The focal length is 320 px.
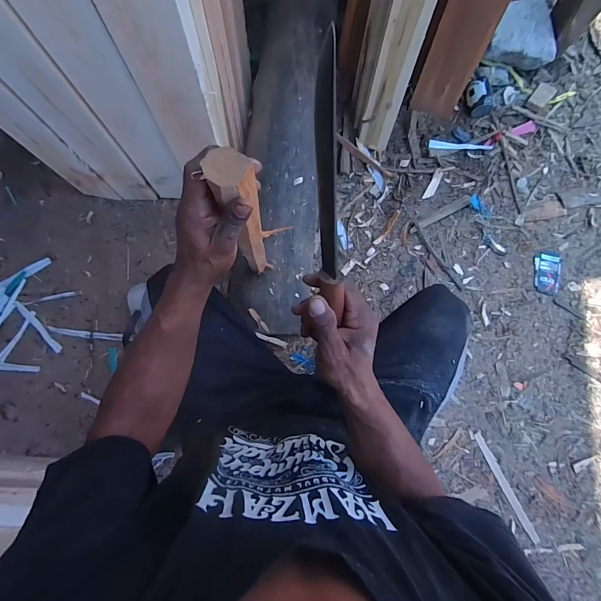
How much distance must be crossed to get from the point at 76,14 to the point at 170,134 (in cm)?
21.9

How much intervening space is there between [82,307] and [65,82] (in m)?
0.560

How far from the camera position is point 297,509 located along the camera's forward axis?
29.5cm

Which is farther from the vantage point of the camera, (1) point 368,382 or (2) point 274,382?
(2) point 274,382

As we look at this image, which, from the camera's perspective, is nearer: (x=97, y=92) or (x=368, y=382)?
(x=368, y=382)

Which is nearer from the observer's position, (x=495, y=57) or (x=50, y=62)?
(x=50, y=62)

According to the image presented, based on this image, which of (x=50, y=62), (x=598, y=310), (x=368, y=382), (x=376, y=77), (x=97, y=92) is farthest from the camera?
(x=598, y=310)

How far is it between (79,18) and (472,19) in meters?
0.753

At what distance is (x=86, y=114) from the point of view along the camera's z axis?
0.592m

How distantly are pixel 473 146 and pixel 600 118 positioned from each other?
0.384 metres

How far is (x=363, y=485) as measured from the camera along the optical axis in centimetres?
36.8

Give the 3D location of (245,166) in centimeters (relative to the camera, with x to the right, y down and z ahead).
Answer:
(-4.6, -11.2, 26.9)

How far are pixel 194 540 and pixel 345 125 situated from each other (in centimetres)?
96.4

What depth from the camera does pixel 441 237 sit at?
876 millimetres

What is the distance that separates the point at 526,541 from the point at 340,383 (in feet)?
2.761

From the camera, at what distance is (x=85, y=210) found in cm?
91.3

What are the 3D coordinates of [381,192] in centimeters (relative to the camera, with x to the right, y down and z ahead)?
(22.4, -30.1, 89.6)

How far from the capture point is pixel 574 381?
0.833 m

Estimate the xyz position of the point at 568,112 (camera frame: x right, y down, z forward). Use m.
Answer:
(0.762, -0.534, 0.916)

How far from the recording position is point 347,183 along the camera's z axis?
0.902 m

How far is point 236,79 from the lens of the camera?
0.756 meters

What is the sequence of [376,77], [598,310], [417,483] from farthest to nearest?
[598,310] → [376,77] → [417,483]

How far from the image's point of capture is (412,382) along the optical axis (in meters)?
0.530
